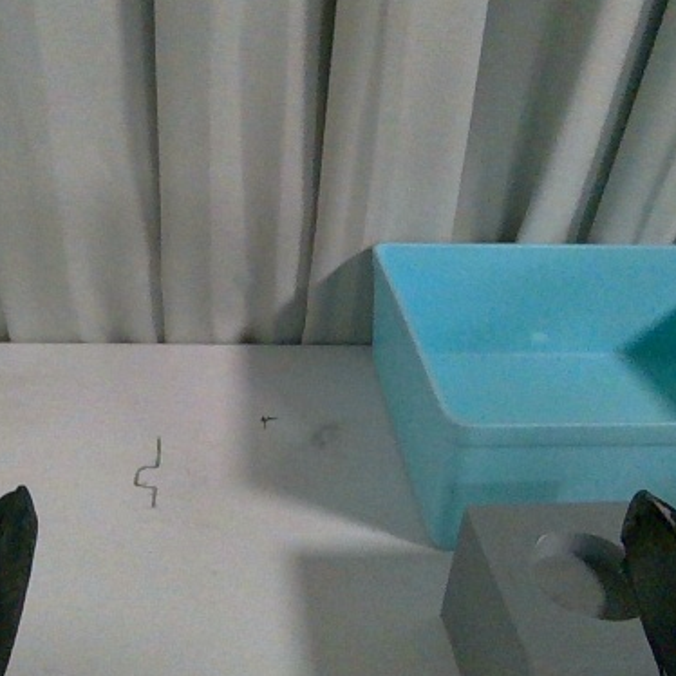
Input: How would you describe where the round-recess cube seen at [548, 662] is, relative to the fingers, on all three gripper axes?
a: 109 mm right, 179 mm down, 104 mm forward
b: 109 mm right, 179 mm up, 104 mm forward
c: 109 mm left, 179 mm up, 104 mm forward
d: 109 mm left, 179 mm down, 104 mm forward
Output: a: 109 mm right, 179 mm down, 104 mm forward
